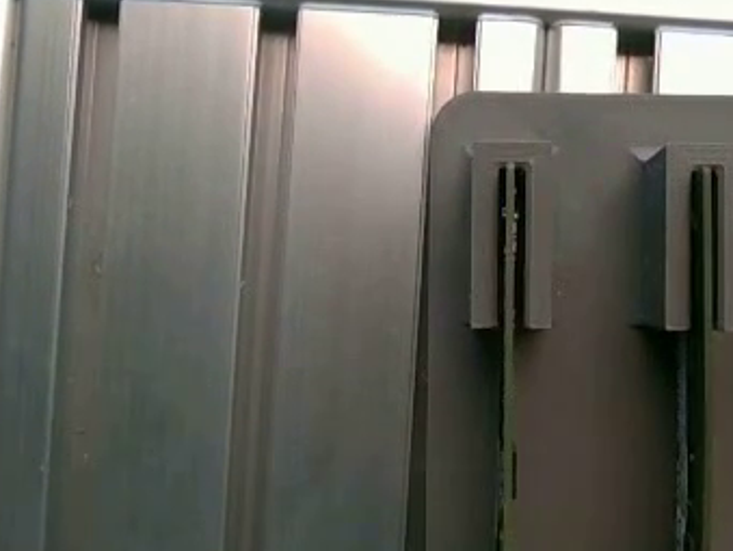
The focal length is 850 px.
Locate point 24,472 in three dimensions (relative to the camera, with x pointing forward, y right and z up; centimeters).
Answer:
(19.9, -7.5, -4.4)

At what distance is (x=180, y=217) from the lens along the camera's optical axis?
0.642ft

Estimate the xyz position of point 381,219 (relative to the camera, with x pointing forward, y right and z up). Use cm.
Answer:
(18.9, 0.4, 1.2)

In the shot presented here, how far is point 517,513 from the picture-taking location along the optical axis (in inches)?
6.94

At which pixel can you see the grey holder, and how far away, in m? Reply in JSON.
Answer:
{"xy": [595, 461], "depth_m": 0.175}

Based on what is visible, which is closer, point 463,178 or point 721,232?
point 721,232

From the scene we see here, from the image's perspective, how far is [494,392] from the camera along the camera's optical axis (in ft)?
0.59

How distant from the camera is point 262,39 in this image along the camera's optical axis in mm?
197

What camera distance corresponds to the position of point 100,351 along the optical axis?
197 millimetres

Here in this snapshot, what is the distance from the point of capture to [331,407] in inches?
7.45

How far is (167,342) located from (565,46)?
4.33 inches

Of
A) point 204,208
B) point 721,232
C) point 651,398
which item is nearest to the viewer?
point 721,232

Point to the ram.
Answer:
(507,392)

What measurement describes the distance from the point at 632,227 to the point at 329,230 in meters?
0.07

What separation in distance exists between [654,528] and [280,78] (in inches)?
5.04

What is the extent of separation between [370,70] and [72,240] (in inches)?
3.01

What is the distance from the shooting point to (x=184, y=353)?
0.20 meters

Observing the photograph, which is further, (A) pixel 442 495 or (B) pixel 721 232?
(A) pixel 442 495

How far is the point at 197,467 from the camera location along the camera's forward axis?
193mm
